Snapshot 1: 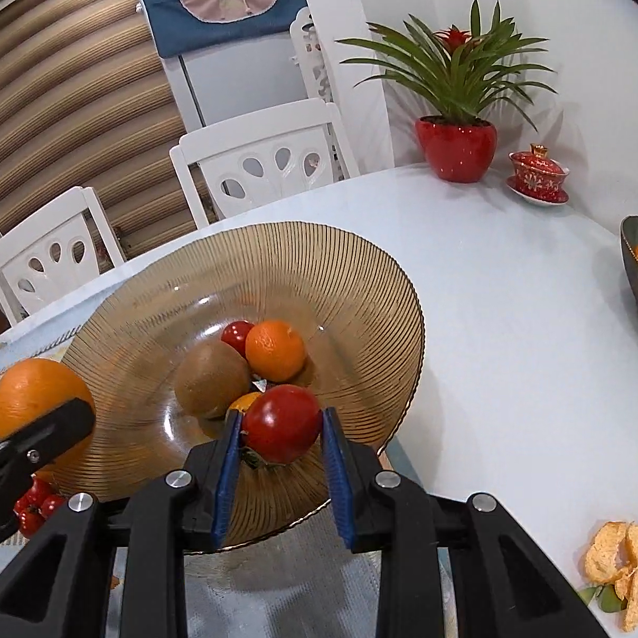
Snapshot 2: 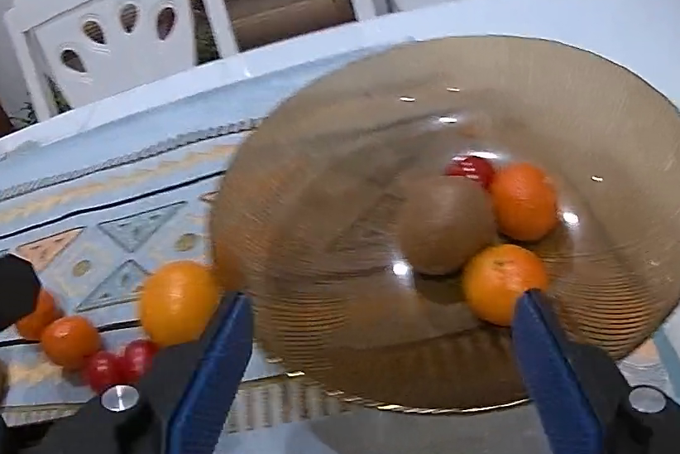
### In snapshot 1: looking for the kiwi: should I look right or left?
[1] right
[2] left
[2]

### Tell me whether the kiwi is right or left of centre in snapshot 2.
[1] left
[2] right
[2]

